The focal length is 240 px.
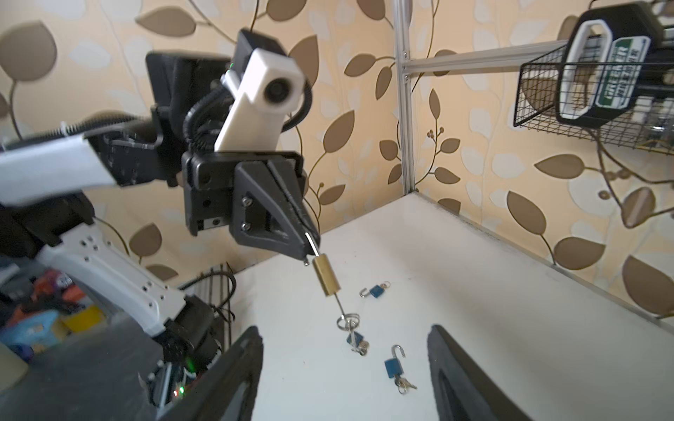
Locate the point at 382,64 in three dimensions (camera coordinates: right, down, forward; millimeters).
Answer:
(119, -429, 770)

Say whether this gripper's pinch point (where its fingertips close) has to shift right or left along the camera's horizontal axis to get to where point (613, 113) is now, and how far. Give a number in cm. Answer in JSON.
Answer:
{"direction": "right", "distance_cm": 33.8}

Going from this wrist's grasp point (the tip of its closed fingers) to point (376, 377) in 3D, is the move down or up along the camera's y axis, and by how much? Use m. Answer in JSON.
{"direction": "down", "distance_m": 0.239}

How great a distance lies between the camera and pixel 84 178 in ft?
0.852

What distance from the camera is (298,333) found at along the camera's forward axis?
1.707 feet

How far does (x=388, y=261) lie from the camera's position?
65.0cm

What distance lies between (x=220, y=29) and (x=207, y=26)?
2.7 centimetres

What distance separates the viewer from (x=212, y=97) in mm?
201

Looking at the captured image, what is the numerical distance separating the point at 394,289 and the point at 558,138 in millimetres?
458

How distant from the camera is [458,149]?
0.711m

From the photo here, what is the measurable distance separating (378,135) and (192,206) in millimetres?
757

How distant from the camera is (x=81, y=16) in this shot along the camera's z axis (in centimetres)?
46.6

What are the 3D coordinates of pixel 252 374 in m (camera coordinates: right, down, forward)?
(-0.032, 0.055, 0.081)

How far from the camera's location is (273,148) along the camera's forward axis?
0.207 metres

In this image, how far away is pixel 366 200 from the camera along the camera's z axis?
3.077 feet

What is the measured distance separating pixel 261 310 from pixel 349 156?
1.726ft

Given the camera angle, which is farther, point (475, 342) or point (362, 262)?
point (362, 262)

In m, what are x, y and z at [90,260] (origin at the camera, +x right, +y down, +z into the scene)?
(-0.385, 0.079, 0.356)

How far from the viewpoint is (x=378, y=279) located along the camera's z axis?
0.606 metres

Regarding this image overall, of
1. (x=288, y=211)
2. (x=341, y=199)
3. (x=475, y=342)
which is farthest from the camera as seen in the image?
(x=341, y=199)

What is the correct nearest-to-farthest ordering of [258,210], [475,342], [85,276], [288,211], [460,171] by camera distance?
1. [288,211]
2. [258,210]
3. [85,276]
4. [475,342]
5. [460,171]

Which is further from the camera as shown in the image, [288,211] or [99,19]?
[99,19]

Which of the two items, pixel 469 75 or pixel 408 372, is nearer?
pixel 408 372

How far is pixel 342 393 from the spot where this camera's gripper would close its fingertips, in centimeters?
40.8

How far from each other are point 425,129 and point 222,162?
0.768 metres

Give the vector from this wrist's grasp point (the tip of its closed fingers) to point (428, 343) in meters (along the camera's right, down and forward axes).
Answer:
(0.034, 0.002, 0.001)
